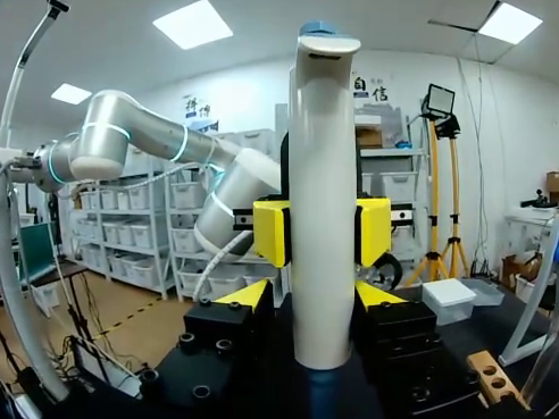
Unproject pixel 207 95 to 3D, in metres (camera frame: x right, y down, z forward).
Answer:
(-0.906, -1.338, 2.570)

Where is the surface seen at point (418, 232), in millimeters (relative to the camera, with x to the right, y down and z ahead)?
(1290, 229, 1968)

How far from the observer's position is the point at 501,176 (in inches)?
70.34

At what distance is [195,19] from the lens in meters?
1.525

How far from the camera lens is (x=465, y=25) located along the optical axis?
1.218 m

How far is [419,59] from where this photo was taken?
76.09 inches

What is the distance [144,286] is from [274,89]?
2.621 metres

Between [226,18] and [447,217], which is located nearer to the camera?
[226,18]

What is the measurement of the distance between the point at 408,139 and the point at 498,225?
4.842 feet

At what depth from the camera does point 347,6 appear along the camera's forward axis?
55.73 inches

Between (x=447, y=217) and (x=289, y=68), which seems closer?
(x=447, y=217)

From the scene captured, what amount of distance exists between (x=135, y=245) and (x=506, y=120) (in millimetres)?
4542

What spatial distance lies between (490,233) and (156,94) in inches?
180.13

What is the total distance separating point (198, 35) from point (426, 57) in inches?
96.72

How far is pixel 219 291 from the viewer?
6.643ft

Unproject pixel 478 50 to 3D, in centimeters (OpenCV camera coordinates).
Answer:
(218.0, -179.5, 152.1)

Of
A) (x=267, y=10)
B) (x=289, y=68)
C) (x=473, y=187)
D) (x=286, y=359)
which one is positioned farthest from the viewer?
(x=289, y=68)

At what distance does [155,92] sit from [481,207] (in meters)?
4.354

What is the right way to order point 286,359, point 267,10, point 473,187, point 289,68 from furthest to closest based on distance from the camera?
1. point 289,68
2. point 473,187
3. point 267,10
4. point 286,359

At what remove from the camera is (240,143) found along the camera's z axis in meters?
1.972

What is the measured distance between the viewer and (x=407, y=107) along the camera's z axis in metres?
2.028

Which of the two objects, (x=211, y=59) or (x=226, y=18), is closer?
(x=226, y=18)

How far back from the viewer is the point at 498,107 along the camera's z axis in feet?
5.619
